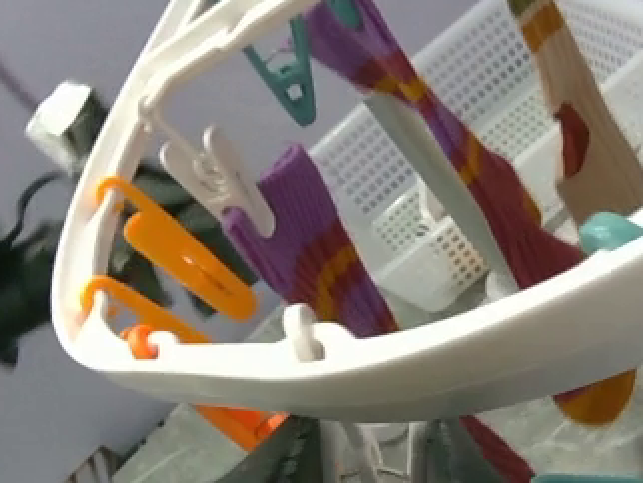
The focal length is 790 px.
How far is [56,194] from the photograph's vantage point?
815 millimetres

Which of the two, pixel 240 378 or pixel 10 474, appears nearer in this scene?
pixel 240 378

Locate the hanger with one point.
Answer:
[548,302]

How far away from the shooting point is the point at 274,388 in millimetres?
131

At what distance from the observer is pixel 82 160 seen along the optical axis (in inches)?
21.28

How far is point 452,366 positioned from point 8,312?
458 mm

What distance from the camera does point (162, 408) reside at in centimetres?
95.0

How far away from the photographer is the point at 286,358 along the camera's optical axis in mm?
133

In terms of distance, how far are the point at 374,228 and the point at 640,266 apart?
0.779m

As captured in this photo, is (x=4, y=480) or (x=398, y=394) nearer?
(x=398, y=394)

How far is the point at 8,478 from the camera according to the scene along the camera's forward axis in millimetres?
906

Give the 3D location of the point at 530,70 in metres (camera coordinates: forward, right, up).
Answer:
(0.863, 0.229, 0.186)

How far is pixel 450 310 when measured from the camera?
28.33 inches

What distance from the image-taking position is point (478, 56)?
85.3 centimetres

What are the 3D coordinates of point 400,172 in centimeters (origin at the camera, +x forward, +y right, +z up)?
(87.5, 8.8, 7.4)

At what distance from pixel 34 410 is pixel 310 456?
841 mm

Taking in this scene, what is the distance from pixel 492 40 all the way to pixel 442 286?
1.008ft
